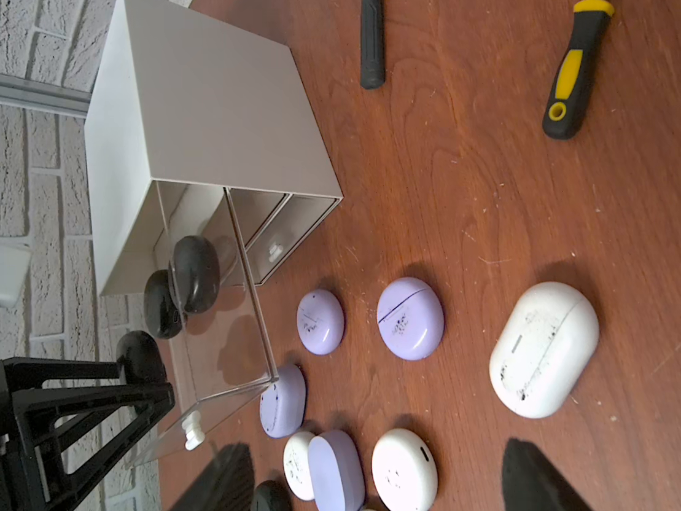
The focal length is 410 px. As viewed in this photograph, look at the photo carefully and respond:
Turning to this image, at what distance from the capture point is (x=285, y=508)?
395 mm

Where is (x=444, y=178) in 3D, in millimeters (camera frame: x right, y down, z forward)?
(67, -46, 258)

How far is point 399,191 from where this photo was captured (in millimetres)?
289

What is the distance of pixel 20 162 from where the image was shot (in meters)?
0.748

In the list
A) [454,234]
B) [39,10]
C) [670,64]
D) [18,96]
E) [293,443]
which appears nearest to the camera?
[670,64]

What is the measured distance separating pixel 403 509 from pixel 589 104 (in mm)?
246

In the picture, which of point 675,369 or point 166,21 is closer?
point 675,369

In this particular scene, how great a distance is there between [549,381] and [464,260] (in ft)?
0.269

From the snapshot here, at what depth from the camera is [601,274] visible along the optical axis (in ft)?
0.614

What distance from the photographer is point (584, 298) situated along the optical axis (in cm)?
18.4

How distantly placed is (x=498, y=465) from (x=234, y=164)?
0.804 ft

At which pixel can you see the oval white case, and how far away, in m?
(543,349), 0.187 m

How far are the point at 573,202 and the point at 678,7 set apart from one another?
8.8cm

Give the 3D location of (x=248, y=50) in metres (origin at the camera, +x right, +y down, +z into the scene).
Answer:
(-0.079, -0.167, 0.362)

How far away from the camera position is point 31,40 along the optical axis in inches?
26.66

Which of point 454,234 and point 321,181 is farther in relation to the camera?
point 321,181

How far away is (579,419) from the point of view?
19.7cm

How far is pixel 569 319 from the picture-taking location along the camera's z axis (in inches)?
7.12
